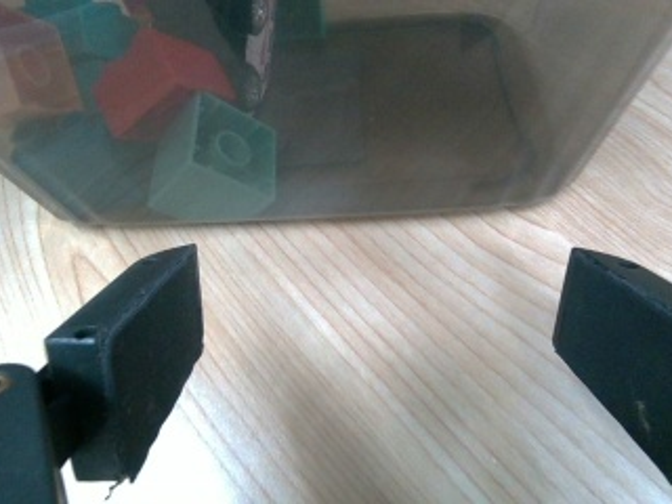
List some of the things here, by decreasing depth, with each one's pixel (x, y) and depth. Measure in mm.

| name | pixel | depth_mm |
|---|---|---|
| green toy block | [97, 177] | 137 |
| green toy block | [217, 162] | 131 |
| red toy block | [139, 95] | 110 |
| green toy block | [87, 74] | 105 |
| green toy block | [101, 30] | 95 |

